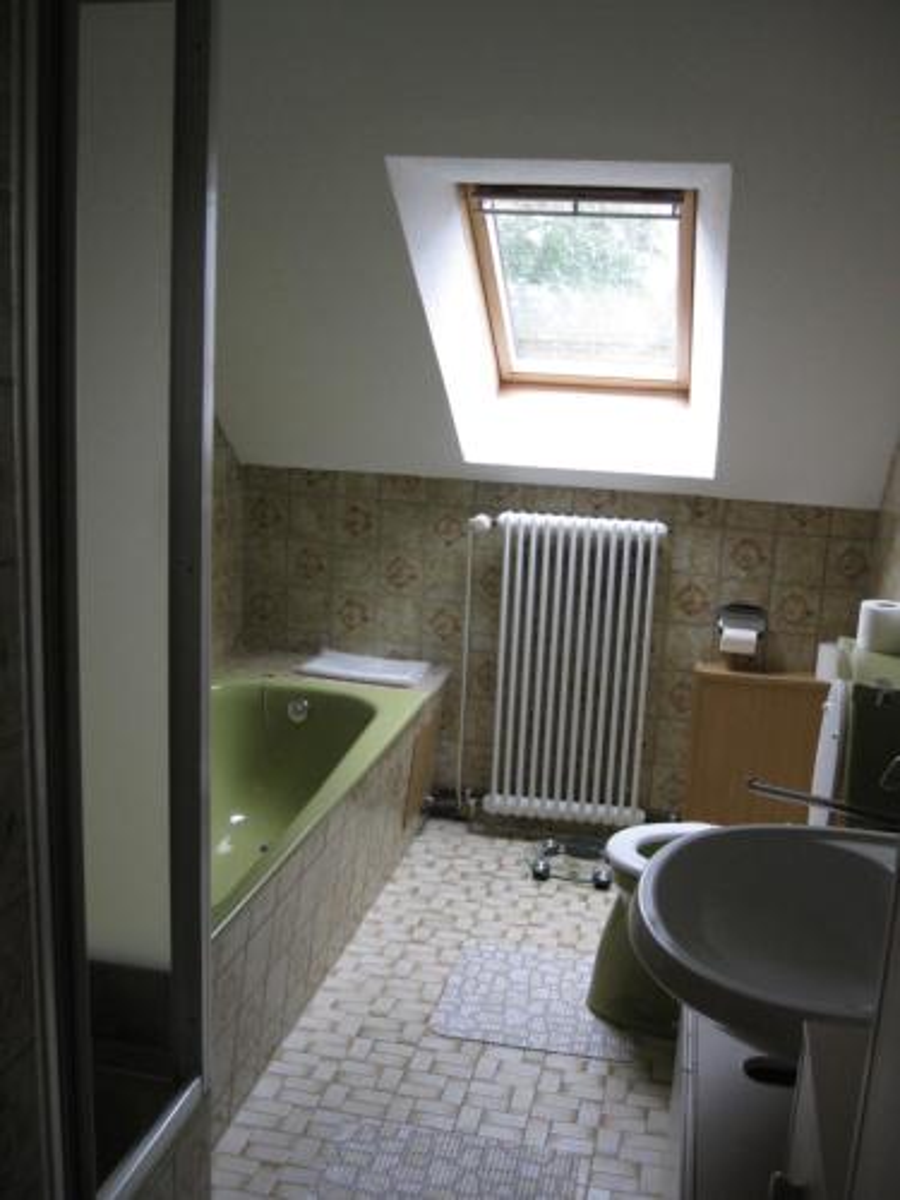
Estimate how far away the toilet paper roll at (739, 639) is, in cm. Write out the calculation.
Edges: (718, 642), (759, 642)
Real size ≈ 13.2 cm
Size in pixels = 759 - 718 = 41 px
Focal length ≈ 1090 px
Depth = focal length · real size / size in pixels = 1090 · 13.2 / 41 = 350.9 cm
